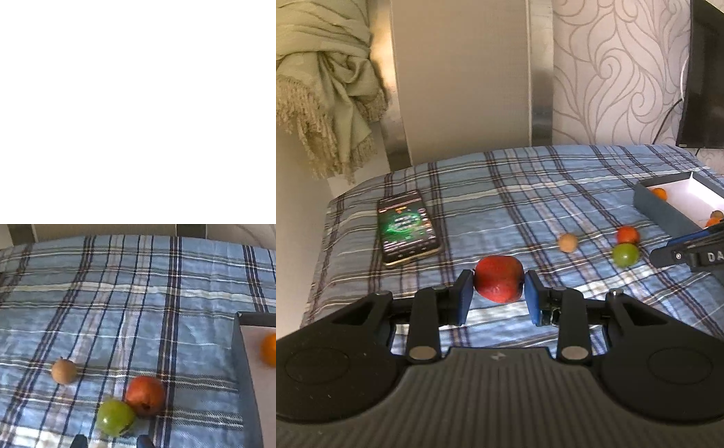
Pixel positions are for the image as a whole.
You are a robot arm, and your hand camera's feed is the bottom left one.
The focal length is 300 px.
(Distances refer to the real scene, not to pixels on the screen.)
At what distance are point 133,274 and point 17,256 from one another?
0.207 m

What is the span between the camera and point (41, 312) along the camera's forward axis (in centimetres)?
35.9

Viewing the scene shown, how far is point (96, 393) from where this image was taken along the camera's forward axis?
25.9 cm

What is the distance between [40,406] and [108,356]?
83 millimetres

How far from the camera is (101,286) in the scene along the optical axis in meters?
0.393

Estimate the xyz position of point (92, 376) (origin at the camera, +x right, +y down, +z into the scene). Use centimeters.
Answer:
(-4.2, 3.7, 27.4)

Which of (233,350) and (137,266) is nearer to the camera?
(233,350)

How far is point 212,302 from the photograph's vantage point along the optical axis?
35.5 centimetres

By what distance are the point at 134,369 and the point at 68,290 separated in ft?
0.570

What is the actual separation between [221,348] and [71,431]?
0.165 m

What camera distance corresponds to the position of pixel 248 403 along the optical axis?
8.19 inches

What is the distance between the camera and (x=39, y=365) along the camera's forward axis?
0.289 metres

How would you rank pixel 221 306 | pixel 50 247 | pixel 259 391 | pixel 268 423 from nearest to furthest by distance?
pixel 268 423 < pixel 259 391 < pixel 221 306 < pixel 50 247

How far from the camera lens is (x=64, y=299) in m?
0.376

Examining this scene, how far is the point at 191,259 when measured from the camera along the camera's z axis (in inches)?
16.41

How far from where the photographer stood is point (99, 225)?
1.823 ft

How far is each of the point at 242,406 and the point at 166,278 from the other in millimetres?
217

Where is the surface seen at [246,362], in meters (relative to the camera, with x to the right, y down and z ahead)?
(0.084, 0.019, 0.221)

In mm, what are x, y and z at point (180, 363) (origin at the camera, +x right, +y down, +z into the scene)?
(40, 25, 281)

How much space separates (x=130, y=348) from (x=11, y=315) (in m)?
0.172

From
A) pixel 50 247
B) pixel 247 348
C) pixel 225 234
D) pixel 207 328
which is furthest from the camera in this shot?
pixel 225 234

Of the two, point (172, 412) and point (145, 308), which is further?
point (145, 308)

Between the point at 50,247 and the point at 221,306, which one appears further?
the point at 50,247
